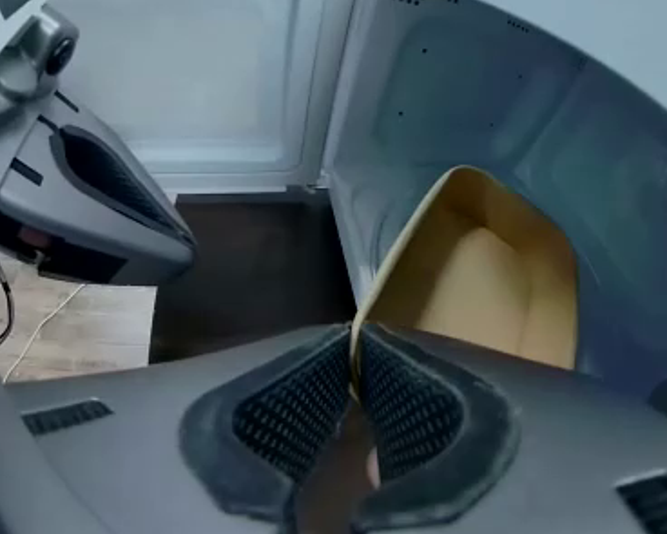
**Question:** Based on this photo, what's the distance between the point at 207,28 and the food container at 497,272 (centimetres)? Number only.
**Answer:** 26.6

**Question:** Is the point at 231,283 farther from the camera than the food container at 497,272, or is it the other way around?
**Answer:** point at 231,283

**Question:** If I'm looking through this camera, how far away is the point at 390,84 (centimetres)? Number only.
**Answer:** 17.8

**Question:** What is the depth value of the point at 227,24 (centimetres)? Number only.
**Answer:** 13.1

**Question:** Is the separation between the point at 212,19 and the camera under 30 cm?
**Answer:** yes

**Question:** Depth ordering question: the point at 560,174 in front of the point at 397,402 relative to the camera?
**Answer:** no

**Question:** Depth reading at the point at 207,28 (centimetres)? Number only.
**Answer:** 13.0

